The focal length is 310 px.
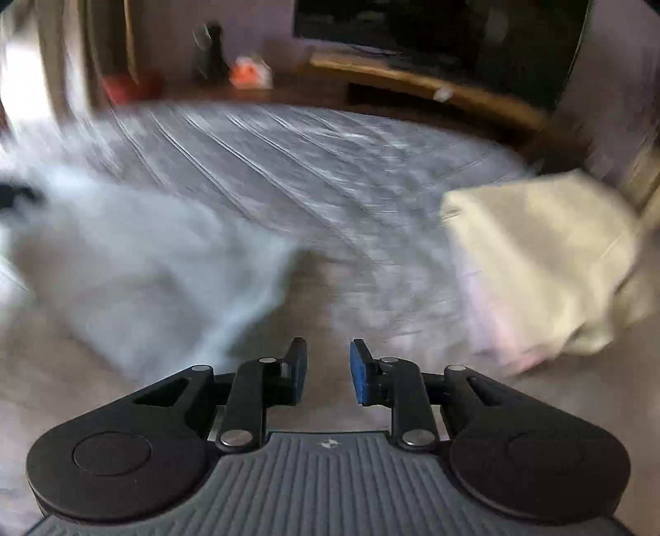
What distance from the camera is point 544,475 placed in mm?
37

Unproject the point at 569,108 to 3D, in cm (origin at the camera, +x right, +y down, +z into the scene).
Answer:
(119.3, -82.7, 100.4)

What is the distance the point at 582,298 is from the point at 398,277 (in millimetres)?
146

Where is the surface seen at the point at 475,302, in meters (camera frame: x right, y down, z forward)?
(0.123, 0.023, 0.239)

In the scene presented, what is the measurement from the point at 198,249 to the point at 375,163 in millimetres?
239

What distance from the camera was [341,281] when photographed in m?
0.239

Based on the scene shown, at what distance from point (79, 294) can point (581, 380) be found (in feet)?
1.468

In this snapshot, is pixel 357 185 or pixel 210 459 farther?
pixel 357 185

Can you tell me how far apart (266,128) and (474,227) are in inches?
12.40

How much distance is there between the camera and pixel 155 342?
7.30 inches

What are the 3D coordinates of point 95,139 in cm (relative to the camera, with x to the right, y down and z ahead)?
(-39.1, -22.7, 36.5)

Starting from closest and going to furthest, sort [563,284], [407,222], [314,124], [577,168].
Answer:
[563,284], [407,222], [314,124], [577,168]

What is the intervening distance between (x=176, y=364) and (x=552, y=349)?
24.2cm

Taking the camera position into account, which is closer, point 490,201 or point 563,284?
point 563,284

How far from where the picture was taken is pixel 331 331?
0.690 feet

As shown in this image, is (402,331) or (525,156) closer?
(402,331)

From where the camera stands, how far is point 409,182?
1.135ft

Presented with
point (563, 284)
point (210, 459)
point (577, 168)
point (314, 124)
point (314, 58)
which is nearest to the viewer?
point (210, 459)

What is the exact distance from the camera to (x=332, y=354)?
0.199m

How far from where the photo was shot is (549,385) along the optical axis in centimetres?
19.3

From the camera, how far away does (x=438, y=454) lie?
2.02 inches

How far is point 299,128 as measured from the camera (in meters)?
0.402

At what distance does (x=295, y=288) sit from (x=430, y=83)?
881 mm
